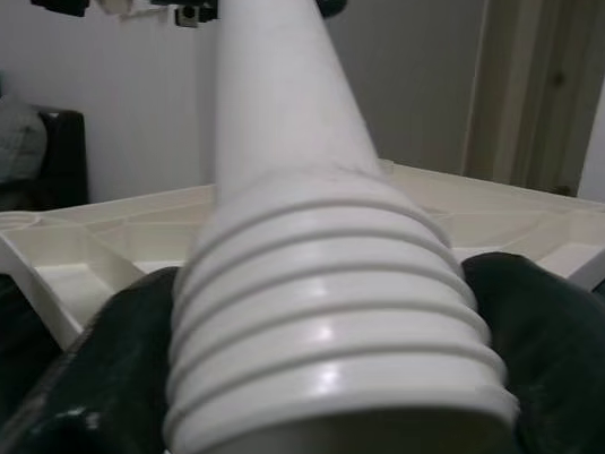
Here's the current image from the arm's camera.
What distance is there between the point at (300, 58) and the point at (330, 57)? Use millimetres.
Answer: 8
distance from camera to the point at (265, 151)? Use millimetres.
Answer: 77
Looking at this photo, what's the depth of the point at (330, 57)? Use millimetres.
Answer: 99
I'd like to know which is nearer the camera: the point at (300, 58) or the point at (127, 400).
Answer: point at (127, 400)
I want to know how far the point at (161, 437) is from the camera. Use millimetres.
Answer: 64
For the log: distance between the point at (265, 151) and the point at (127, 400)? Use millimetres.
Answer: 43
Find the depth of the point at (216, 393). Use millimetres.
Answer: 57
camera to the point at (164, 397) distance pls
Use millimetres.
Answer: 65
